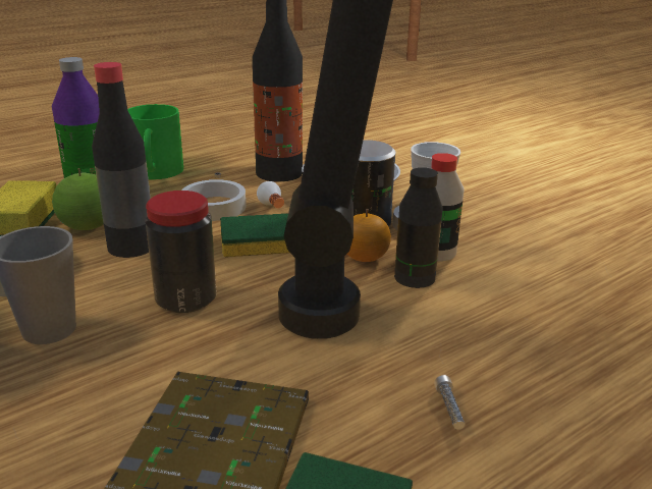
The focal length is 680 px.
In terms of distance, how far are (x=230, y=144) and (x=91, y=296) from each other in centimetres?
52.9

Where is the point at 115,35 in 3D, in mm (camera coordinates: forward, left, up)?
(2111, 658, 655)

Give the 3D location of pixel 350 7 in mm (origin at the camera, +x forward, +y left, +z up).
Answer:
(559, -21, 195)

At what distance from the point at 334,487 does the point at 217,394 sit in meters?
0.157

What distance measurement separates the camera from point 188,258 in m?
0.698

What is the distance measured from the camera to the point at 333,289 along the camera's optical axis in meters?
0.689

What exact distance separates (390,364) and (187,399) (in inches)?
7.75

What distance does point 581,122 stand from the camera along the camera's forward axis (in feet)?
4.479

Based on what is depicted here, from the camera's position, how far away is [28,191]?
36.24 inches

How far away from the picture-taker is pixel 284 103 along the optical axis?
1.010 m

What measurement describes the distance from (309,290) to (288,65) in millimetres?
431

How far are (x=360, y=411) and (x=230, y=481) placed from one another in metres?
0.138

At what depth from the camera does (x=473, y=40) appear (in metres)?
2.111

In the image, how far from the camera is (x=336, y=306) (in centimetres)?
68.6

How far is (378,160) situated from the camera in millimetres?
856

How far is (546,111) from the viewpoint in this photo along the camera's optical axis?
143.2 cm

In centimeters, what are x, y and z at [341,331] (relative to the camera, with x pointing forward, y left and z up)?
(69.4, -1.6, -8.9)
